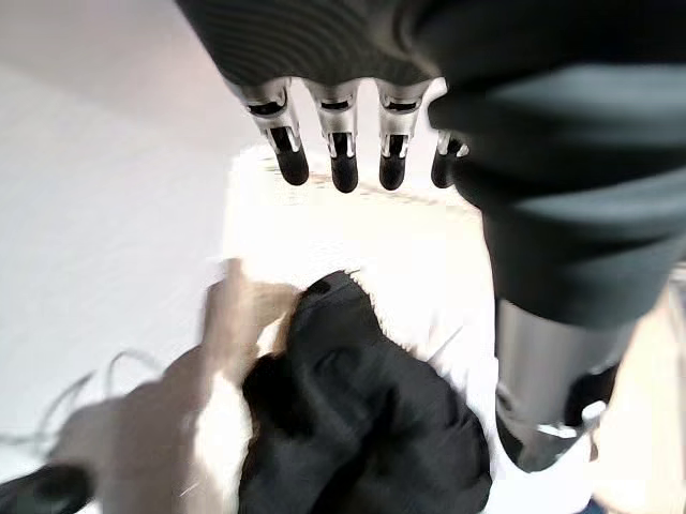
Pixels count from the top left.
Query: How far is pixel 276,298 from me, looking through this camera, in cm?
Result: Approximately 32.4 centimetres.
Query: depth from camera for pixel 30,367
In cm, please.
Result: Pixel 30,367 sits about 29.3 centimetres away.
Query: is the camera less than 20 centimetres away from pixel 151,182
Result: no
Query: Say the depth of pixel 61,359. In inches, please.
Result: Pixel 61,359 sits about 11.9 inches away.
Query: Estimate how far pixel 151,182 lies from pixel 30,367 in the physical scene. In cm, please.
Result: Close to 22.2 centimetres.
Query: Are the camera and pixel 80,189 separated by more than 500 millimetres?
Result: no
